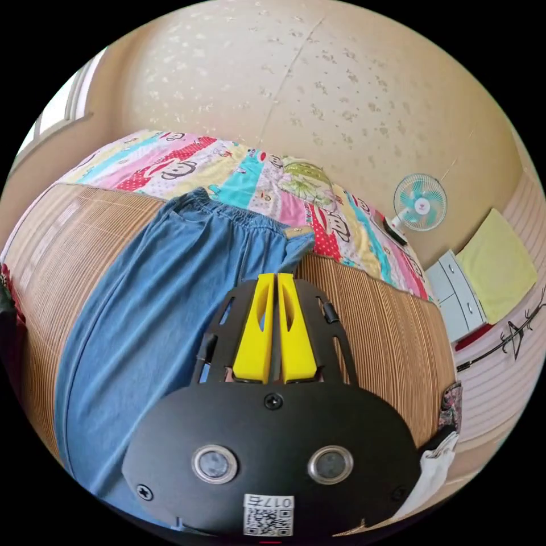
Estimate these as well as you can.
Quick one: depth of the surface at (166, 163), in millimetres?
457 mm
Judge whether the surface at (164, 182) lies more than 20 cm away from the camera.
yes
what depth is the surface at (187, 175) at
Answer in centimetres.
44.8 cm
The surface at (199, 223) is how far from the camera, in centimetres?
33.3 cm
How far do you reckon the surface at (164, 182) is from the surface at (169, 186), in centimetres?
3.9 cm
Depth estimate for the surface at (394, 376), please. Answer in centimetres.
31.5 cm
